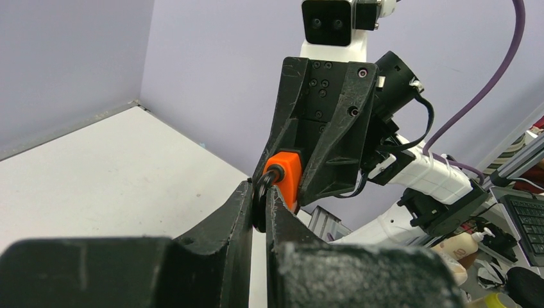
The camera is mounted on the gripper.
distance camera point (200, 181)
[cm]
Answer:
81.2 centimeters
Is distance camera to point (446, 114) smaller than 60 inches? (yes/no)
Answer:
yes
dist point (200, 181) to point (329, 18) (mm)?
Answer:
666 millimeters
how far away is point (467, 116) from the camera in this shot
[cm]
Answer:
70.0 centimeters
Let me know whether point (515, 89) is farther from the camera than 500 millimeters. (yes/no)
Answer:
yes
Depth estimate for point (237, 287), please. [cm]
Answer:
7.6 centimeters
